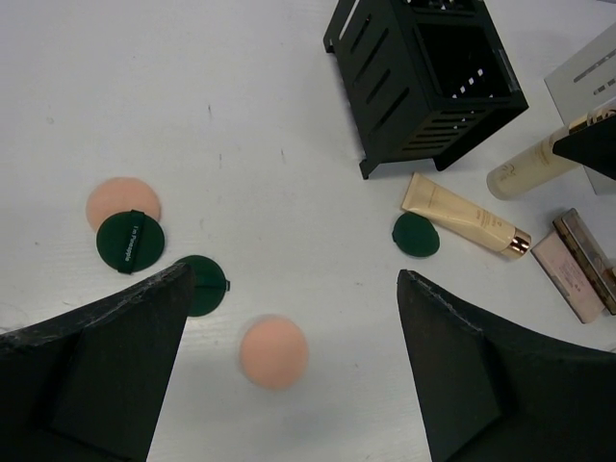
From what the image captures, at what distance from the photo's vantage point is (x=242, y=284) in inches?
13.54

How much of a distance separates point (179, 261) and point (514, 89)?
1.085ft

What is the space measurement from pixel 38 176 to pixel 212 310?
0.189 meters

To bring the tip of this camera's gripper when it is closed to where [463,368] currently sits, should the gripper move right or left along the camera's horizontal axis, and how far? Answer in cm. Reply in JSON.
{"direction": "right", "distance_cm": 4.2}

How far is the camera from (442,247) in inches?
16.39

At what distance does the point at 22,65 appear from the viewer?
34.6 centimetres

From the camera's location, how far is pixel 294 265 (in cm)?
36.3

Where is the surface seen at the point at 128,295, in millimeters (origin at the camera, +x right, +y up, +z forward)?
(-52, -18, 108)

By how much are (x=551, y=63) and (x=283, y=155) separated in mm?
471

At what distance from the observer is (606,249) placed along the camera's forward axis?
486mm

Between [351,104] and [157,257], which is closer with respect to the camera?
[157,257]

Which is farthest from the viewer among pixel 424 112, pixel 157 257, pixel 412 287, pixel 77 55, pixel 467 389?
pixel 77 55

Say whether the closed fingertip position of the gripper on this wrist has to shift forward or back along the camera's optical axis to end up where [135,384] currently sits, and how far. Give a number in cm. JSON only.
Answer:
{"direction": "back", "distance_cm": 4.6}

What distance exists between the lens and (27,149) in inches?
12.83

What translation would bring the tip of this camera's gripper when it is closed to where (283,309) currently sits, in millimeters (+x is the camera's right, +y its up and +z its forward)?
(-16, -52, 198)

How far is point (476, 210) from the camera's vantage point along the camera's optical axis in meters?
0.412

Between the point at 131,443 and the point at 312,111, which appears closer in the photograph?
the point at 131,443

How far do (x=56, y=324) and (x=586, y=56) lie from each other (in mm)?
645

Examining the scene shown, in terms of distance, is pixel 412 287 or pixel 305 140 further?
pixel 305 140

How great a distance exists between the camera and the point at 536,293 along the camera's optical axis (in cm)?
43.4

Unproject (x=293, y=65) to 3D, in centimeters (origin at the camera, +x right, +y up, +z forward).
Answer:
(-1.7, 19.4, 43.4)

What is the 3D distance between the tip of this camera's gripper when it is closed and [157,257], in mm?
216

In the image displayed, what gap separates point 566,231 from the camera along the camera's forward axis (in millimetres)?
453

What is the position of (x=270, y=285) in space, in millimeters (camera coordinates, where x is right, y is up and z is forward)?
(-34, -47, 351)

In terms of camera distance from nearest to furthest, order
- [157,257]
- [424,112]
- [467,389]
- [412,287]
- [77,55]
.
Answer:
1. [467,389]
2. [412,287]
3. [424,112]
4. [157,257]
5. [77,55]

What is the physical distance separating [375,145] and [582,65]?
0.350 metres

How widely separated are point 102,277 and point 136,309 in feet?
0.799
